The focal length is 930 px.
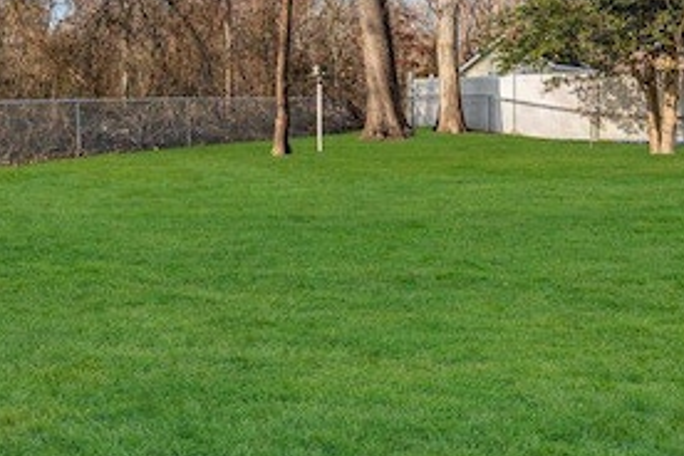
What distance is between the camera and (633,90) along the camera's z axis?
20.9 meters

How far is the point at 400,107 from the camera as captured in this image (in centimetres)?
2021

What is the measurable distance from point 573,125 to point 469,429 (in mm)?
20679

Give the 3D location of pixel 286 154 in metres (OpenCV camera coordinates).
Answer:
(-0.90, -1.20, 15.04)

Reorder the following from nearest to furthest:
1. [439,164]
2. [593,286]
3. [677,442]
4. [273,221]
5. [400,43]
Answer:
[677,442], [593,286], [273,221], [439,164], [400,43]

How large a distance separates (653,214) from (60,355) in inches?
228

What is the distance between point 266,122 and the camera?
21568 mm

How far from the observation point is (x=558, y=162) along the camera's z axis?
14.1m

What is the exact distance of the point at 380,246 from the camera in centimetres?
683

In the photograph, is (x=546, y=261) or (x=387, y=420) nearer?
(x=387, y=420)

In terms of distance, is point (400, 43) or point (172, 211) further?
point (400, 43)

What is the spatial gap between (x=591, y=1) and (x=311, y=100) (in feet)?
30.8

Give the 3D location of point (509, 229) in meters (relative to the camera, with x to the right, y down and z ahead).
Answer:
(1.35, 0.00, 7.58)

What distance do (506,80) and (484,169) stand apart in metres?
12.3

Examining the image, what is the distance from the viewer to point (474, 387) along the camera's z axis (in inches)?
141

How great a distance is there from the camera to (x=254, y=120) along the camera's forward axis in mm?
21169

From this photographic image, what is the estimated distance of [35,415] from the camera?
128 inches

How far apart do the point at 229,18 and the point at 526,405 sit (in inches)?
732

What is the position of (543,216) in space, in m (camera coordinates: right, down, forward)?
(1.76, -0.11, 8.22)

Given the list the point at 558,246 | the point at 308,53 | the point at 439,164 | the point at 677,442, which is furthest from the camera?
the point at 308,53

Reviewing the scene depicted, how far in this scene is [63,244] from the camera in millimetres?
7015

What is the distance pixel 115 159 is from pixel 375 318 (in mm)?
10864

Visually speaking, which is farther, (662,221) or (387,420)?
(662,221)
